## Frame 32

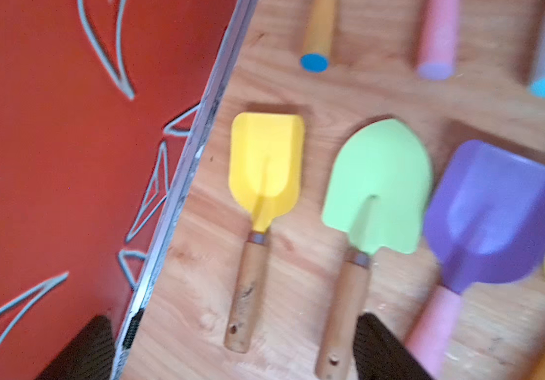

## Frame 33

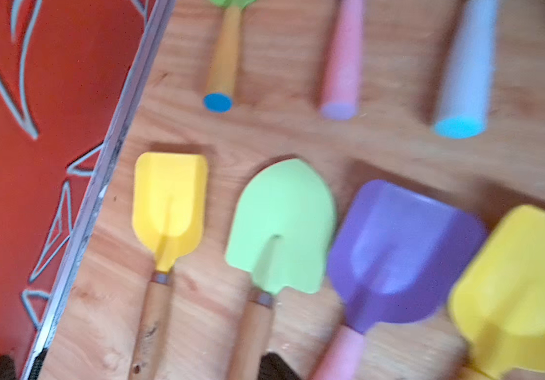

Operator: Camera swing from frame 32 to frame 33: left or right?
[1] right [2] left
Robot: 1
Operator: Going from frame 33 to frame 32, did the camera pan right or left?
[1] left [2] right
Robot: 1
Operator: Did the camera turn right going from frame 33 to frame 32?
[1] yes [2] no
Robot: 2
